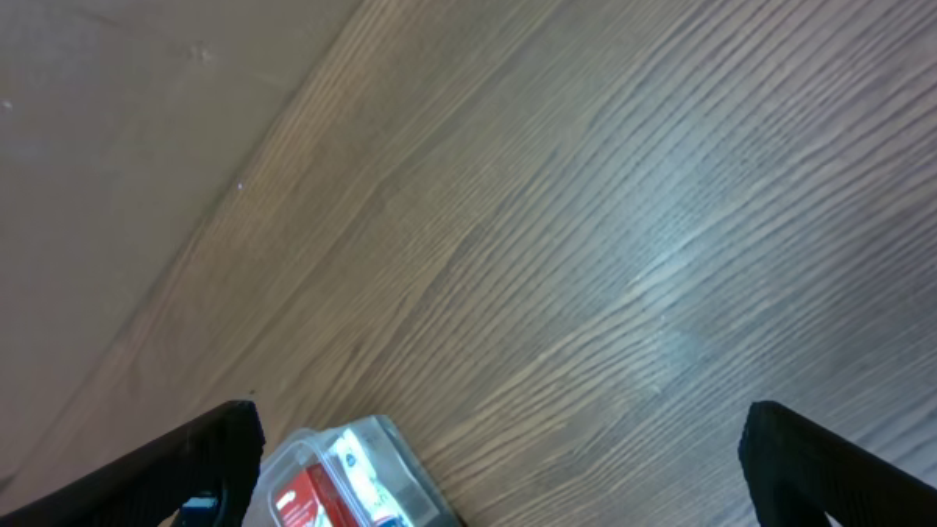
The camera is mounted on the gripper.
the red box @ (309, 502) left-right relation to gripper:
left
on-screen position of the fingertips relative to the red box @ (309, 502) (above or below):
above
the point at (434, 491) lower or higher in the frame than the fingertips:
lower
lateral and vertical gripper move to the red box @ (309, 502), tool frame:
16.0 cm left, 30.8 cm down
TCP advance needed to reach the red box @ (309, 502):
22.6 cm
